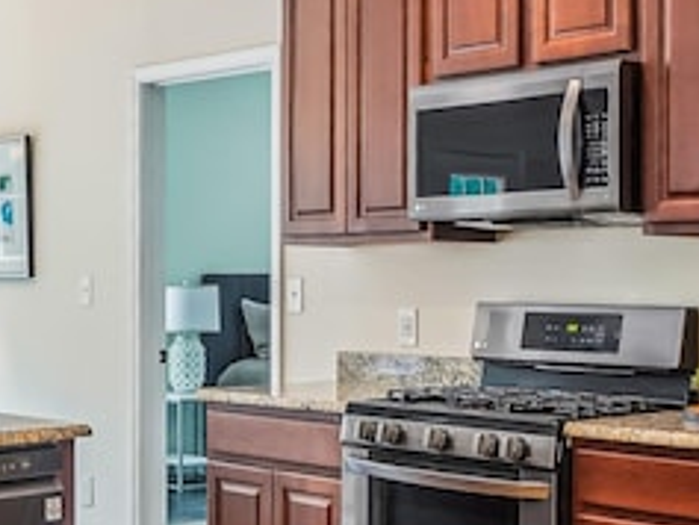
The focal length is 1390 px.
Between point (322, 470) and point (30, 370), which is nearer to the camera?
point (322, 470)

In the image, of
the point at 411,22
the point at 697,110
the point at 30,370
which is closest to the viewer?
the point at 697,110

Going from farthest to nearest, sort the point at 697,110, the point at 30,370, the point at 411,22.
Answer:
the point at 30,370 > the point at 411,22 > the point at 697,110

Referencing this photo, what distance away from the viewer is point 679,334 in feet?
11.6

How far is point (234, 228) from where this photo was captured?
8.07 m

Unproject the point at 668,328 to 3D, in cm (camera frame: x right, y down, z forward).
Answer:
(82, 17, 356)

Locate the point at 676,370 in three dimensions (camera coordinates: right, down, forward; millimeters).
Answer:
(842, 277, 3543)

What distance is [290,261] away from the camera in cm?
478

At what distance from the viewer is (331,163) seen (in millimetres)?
4207

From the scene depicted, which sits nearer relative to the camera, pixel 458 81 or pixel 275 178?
pixel 458 81

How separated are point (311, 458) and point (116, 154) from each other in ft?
6.70

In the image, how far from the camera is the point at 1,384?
20.1 feet

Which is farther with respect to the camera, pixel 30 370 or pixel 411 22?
pixel 30 370

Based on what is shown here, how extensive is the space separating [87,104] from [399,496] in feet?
8.88

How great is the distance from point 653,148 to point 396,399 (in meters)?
0.92

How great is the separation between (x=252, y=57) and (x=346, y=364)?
115 cm

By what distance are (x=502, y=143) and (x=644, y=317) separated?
1.93ft

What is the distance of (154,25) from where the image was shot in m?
5.29

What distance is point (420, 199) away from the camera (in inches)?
152

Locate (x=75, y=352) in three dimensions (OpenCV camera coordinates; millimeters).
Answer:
(-1110, 365, 5669)

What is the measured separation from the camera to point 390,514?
3532 millimetres

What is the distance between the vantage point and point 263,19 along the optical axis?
483 centimetres

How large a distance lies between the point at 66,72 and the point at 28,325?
42.8 inches
